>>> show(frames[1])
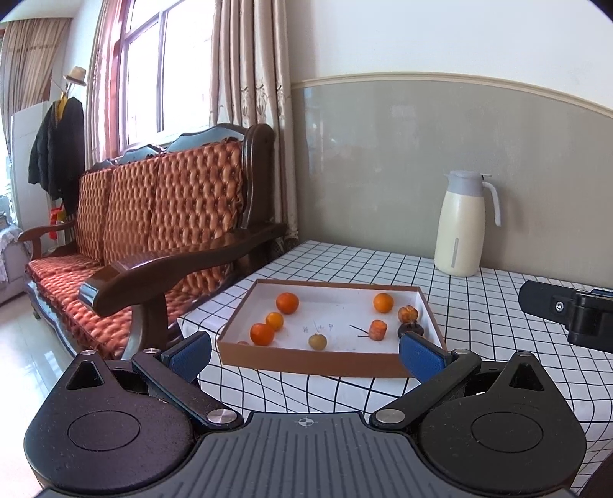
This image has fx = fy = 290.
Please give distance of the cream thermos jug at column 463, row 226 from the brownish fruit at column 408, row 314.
0.328 metres.

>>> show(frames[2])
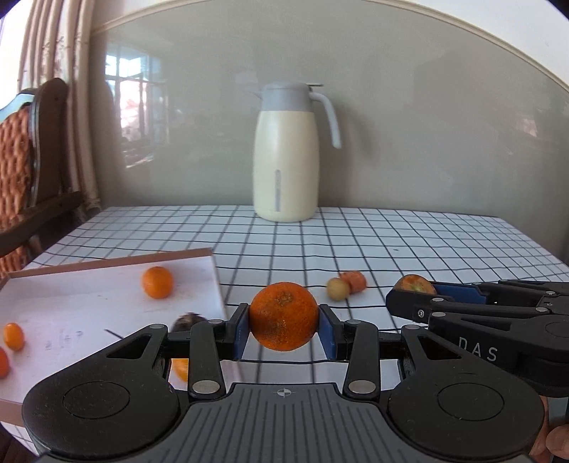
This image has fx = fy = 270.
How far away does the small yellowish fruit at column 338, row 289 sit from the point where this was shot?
0.300 metres.

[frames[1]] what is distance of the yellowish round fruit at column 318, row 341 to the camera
0.444 metres.

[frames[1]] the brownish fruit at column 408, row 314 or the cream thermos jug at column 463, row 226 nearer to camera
The brownish fruit.

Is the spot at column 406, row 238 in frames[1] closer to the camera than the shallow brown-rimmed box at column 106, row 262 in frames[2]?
Nope.

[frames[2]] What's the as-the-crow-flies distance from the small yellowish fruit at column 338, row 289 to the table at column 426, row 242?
0.271 metres.

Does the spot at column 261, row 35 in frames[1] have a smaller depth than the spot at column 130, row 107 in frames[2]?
Nope.

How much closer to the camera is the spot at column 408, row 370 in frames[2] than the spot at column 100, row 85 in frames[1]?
1.231 metres.

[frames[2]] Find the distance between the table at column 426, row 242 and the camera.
0.459 metres.

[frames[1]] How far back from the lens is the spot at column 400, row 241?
0.886 metres.

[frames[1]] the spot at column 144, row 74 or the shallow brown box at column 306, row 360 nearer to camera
The shallow brown box at column 306, row 360.

